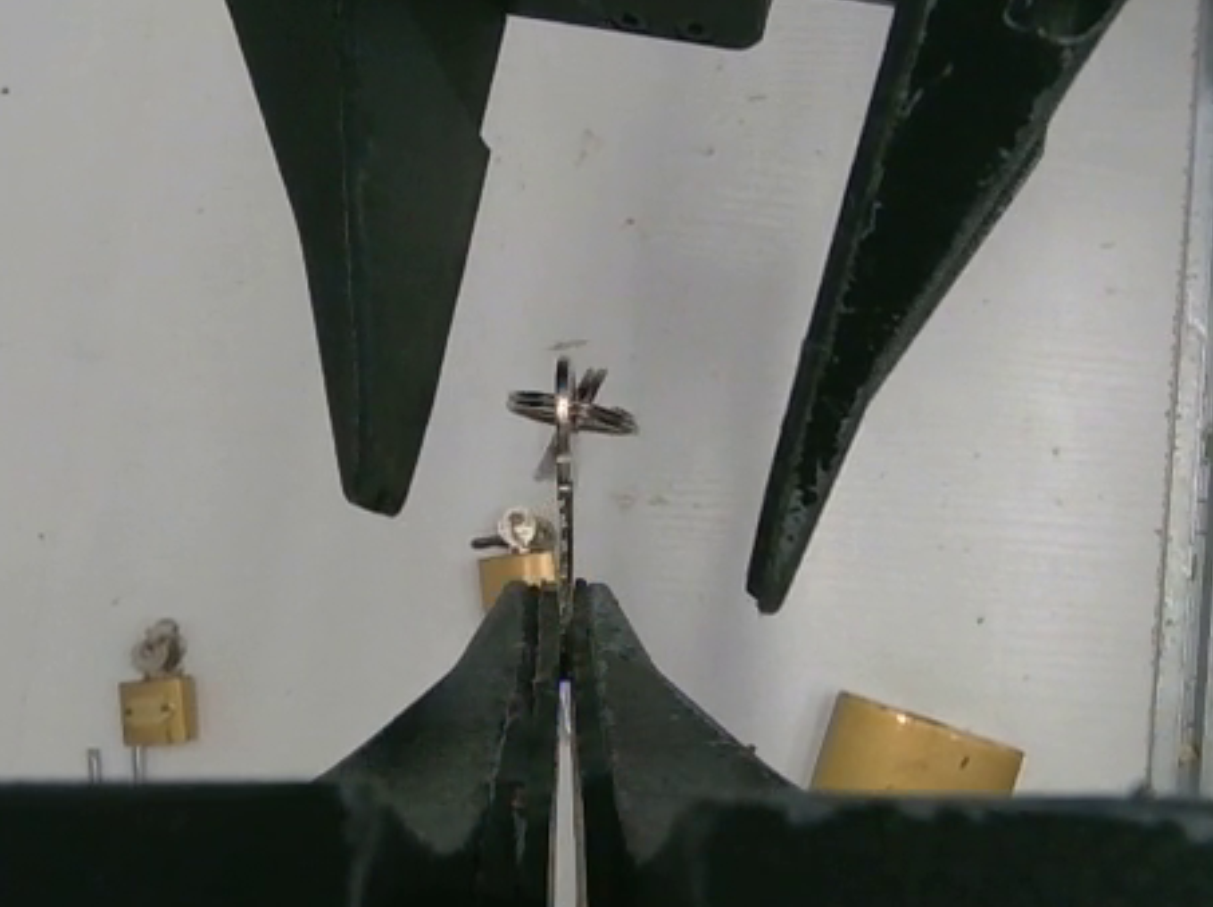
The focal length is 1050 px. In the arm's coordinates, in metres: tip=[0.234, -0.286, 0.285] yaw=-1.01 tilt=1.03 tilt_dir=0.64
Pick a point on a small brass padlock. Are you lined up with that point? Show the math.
Small brass padlock: at (526, 560)
Going straight down, the gripper lands at: (665, 628)
Gap right in the picture ≈ -0.054 m
Gap up in the picture ≈ 0.025 m
Picture right, in the arm's axes = (cos(yaw), sin(yaw)) = (cos(-1.01), sin(-1.01)) = (0.532, -0.847)
Picture up, in the arm's axes = (-sin(yaw), cos(yaw)) = (0.847, 0.532)
Move = gap right × picture right + gap up × picture up = -0.054 × (0.532, -0.847) + 0.025 × (0.847, 0.532) = (-0.008, 0.059) m
New position = tip + move = (0.234, -0.286) + (-0.008, 0.059) = (0.226, -0.227) m
Length of the move = √((-0.008)² + 0.059²) = 0.060 m
Lined up (within 0.02 m)? 0.060 ≥ 0.02, so no
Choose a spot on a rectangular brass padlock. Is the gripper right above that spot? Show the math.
Rectangular brass padlock: at (156, 707)
Going straight down, the gripper lands at: (665, 628)
Gap right in the picture ≈ -0.203 m
Gap up in the picture ≈ -0.033 m
Picture right, in the arm's axes = (cos(yaw), sin(yaw)) = (cos(-1.01), sin(-1.01)) = (0.532, -0.847)
Picture up, in the arm's axes = (-sin(yaw), cos(yaw)) = (0.847, 0.532)
Move = gap right × picture right + gap up × picture up = -0.203 × (0.532, -0.847) + (-0.033) × (0.847, 0.532) = (-0.136, 0.154) m
New position = tip + move = (0.234, -0.286) + (-0.136, 0.154) = (0.098, -0.132) m
Length of the move = √((-0.136)² + 0.154²) = 0.205 m
Lined up (within 0.02 m)? 0.205 ≥ 0.02, so no
